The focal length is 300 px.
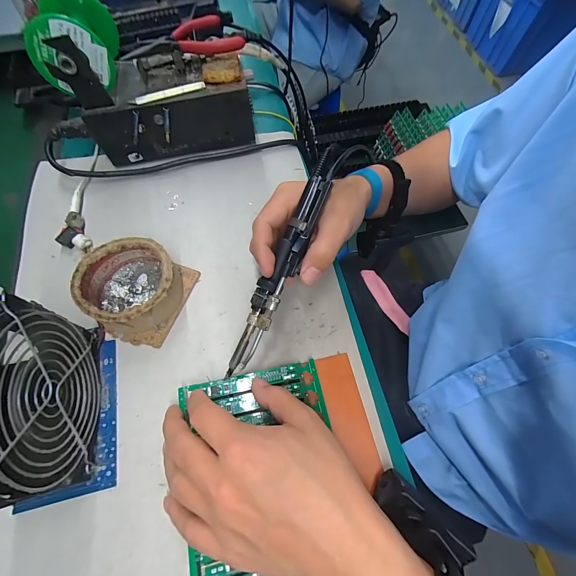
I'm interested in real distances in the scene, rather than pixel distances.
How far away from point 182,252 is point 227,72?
0.668 feet

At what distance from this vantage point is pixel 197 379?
276mm

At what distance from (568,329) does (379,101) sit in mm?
2561

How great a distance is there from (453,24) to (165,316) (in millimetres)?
2540

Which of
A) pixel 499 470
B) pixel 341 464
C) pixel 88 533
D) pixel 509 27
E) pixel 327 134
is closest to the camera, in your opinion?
pixel 341 464

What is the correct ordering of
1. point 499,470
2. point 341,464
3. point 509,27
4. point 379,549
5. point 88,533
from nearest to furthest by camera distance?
point 379,549 → point 341,464 → point 88,533 → point 499,470 → point 509,27

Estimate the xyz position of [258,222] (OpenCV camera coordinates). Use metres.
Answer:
(-0.025, -0.055, 0.252)

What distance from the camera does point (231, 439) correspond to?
190mm

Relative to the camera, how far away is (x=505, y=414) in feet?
1.049

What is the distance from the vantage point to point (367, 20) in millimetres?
820

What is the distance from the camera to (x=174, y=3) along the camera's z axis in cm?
36.3

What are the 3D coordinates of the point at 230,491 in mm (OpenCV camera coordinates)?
(-34, 120, 179)

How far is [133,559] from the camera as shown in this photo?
22.7 centimetres

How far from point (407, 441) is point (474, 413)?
120 millimetres

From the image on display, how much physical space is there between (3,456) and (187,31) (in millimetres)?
412

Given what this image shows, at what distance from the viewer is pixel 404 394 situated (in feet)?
1.564

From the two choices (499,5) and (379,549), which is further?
(499,5)

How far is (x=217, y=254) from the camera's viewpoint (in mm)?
328

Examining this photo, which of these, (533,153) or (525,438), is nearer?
(533,153)

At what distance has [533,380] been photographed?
0.284m

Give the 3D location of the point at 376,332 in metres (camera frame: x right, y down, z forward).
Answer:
(0.147, 0.074, 0.498)

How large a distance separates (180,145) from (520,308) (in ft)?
1.342

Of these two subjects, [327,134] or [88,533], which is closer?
[88,533]
